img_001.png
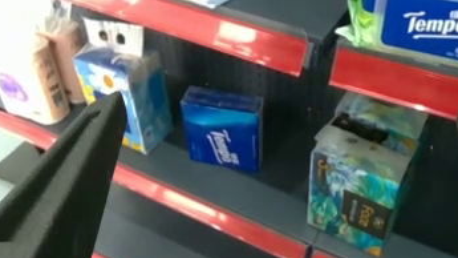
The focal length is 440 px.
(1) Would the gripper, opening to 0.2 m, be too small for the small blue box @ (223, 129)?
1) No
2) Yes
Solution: 1)
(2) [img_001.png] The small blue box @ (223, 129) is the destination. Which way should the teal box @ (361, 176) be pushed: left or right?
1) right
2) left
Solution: 2)
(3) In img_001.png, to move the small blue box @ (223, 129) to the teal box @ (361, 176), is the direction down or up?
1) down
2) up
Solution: 1)
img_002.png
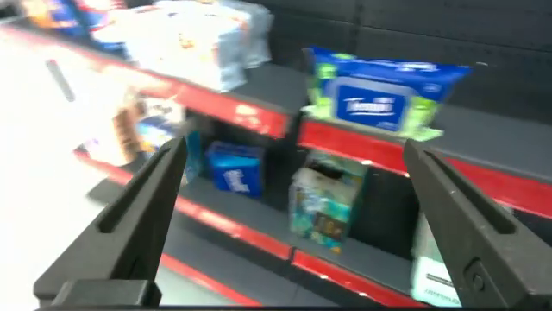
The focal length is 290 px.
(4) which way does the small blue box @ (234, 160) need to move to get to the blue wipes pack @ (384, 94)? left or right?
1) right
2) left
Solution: 1)
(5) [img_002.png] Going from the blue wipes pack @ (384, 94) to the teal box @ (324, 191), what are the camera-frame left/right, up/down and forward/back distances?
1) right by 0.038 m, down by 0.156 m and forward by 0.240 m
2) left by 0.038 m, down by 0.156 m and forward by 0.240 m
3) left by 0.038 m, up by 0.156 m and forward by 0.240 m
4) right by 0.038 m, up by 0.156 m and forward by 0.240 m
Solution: 2)
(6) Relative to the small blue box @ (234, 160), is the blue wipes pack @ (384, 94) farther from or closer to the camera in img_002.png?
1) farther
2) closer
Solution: 2)
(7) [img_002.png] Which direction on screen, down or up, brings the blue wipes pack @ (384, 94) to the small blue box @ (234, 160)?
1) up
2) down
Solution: 2)
